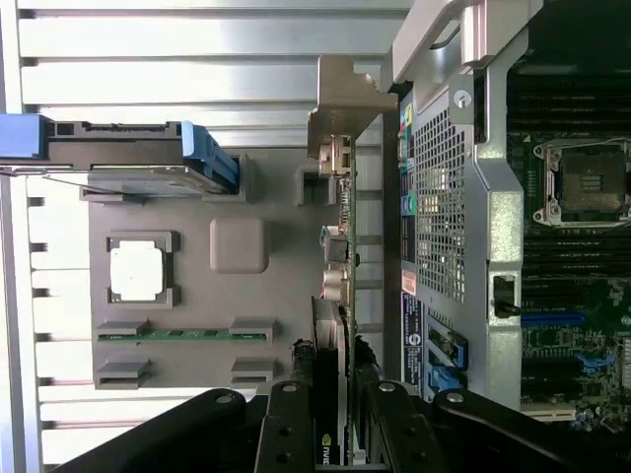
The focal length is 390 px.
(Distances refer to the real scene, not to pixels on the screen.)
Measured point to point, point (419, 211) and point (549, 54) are 15.8 cm apart.
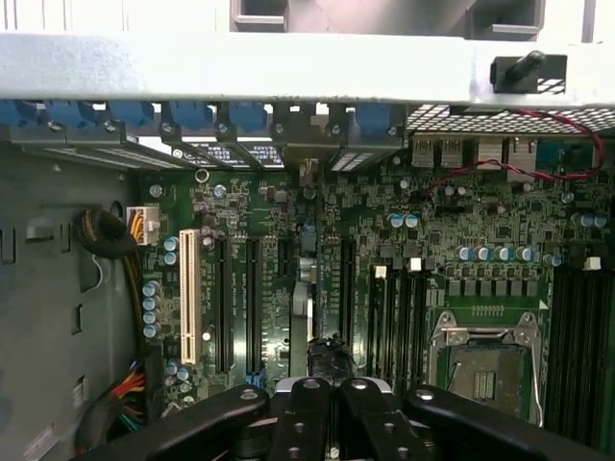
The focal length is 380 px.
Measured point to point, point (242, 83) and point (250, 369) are 20.5 cm apart.
